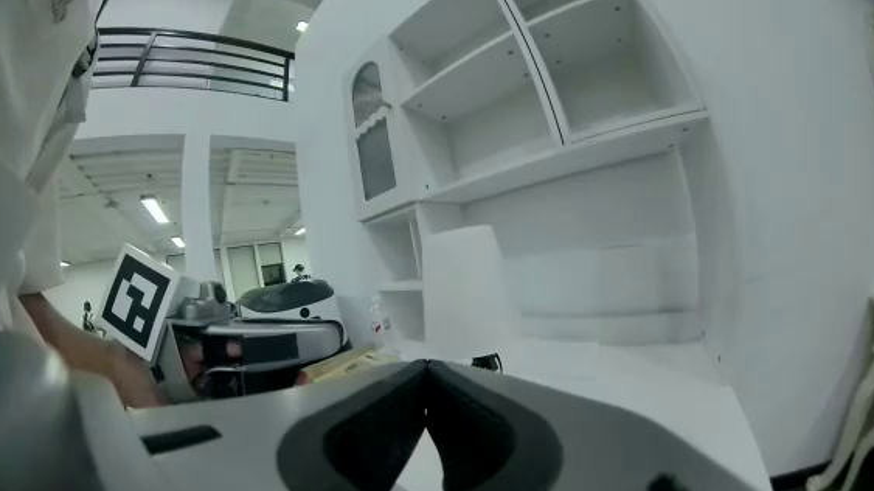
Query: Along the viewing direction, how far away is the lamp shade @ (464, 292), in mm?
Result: 310 millimetres from the camera.
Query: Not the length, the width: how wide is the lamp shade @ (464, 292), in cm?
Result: I'd put it at 12.1 centimetres.
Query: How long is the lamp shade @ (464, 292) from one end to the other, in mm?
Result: I make the lamp shade @ (464, 292) about 170 millimetres.
